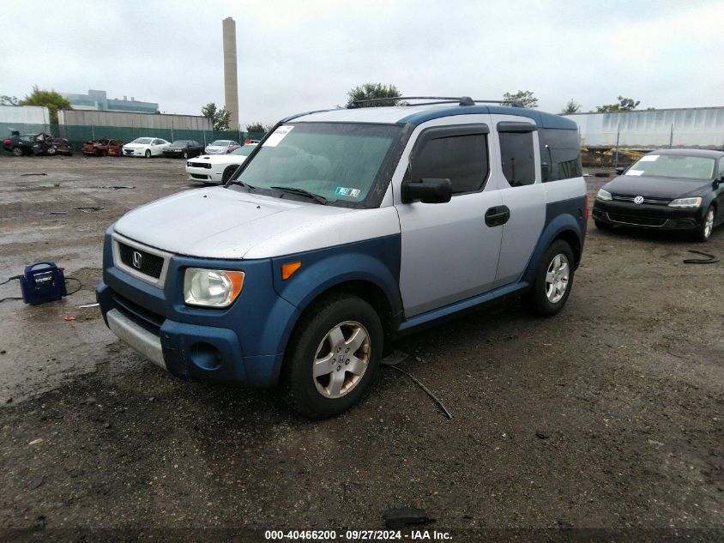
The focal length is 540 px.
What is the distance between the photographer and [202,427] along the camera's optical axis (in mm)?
3298

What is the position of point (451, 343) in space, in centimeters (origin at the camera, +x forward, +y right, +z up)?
(469, 78, -63)

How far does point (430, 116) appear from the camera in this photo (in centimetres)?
391

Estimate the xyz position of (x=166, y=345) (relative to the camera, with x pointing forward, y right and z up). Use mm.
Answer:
(3001, -1082, -409)

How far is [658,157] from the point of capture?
10.4 metres

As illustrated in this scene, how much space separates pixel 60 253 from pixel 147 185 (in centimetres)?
1023

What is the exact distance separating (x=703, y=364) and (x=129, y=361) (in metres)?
4.54

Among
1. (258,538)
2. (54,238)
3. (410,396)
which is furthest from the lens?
(54,238)

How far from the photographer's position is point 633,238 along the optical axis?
9.61 m

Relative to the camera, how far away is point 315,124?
14.2ft

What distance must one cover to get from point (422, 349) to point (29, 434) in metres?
2.83

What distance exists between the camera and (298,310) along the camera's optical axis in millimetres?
3018

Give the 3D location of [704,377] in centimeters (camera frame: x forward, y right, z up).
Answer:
(411, 261, -81)

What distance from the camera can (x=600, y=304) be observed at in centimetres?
588

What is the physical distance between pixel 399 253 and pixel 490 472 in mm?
1439

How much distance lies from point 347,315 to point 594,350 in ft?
8.23

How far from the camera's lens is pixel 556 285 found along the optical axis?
537cm

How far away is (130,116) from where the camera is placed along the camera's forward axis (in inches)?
1980

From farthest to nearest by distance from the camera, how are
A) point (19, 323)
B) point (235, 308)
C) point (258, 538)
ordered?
point (19, 323) → point (235, 308) → point (258, 538)

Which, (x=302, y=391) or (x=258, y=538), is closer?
(x=258, y=538)

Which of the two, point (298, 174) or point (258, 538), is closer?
point (258, 538)

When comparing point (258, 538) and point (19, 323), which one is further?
point (19, 323)

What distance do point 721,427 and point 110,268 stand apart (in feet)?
13.5
